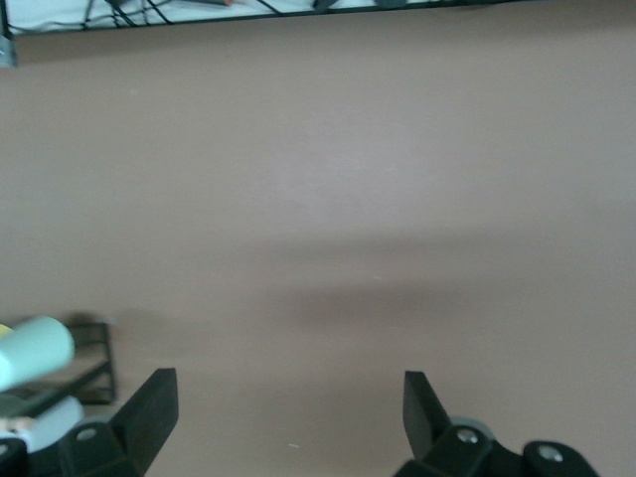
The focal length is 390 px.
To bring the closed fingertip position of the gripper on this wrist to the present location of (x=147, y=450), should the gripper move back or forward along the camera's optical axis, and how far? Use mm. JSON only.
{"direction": "back", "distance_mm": 41}

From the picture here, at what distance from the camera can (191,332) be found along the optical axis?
599 millimetres

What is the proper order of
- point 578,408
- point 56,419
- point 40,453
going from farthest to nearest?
point 578,408 > point 56,419 > point 40,453

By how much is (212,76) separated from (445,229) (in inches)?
15.92

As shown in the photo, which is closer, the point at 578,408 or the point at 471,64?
the point at 471,64

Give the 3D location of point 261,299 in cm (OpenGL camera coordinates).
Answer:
(-8.9, -9.0, -58.5)

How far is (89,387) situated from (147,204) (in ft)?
1.029

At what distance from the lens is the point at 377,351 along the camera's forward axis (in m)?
0.580

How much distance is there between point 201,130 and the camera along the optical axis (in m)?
0.565

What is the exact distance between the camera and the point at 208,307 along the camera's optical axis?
0.593 metres

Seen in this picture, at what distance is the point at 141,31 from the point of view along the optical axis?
0.556 meters

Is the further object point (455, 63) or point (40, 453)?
point (455, 63)

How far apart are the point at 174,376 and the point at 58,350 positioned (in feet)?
1.531

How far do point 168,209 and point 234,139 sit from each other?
146mm

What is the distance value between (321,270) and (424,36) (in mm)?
360

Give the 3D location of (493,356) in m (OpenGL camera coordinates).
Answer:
(0.257, -0.173, -0.567)

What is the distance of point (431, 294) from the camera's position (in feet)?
1.853

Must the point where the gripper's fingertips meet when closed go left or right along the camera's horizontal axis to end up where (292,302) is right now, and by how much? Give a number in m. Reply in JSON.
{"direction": "left", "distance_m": 0.031}

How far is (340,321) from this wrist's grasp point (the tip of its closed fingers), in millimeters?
422

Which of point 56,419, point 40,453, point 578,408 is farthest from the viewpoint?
point 578,408

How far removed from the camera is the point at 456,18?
52.3 centimetres

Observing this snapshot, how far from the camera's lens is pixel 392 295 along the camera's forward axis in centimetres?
56.9

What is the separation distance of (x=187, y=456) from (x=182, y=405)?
0.288 ft

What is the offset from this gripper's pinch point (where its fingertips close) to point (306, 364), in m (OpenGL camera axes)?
(-0.011, -0.131, -0.426)

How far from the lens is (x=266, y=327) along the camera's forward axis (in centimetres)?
58.9

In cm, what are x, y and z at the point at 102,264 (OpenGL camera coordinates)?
(-34.1, -3.9, -59.9)

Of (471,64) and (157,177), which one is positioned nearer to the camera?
(471,64)
